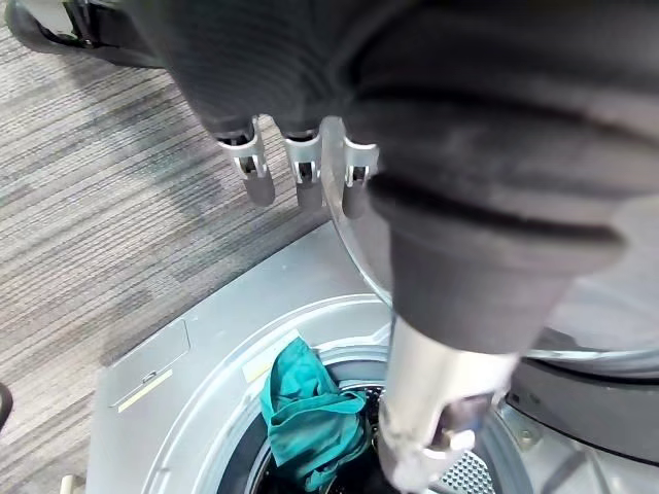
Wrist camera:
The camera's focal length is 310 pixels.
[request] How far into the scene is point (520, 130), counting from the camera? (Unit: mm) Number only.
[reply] 49
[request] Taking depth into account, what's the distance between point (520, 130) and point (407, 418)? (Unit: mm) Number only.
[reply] 84
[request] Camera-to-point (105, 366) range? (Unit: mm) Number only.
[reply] 543
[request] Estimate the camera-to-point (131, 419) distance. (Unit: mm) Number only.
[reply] 444
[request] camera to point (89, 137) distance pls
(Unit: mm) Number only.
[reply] 409
